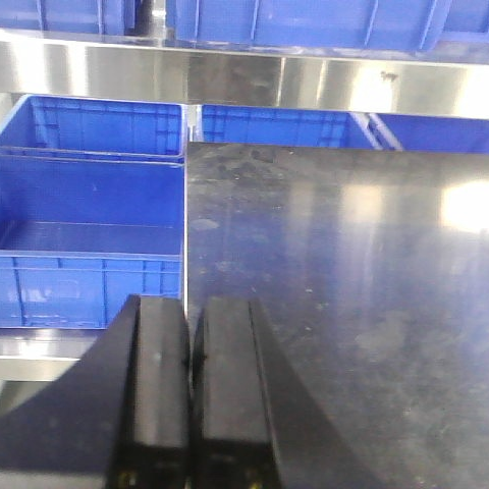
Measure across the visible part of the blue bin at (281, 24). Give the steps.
Physical size ≈ 31.4 cm
Opposite edges: (175, 24), (443, 24)
Apparent size = 443 - 175 = 268 px
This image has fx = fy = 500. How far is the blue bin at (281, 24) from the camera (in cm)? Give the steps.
Distance from the camera = focal length * physical size / apparent size = 500 * 31.4 / 268 = 58.6 cm
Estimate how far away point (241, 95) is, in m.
0.569
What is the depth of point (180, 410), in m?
0.085
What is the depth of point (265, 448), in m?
0.073
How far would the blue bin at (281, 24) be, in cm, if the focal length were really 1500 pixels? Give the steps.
Distance from the camera = focal length * physical size / apparent size = 1500 * 31.4 / 268 = 175.7 cm
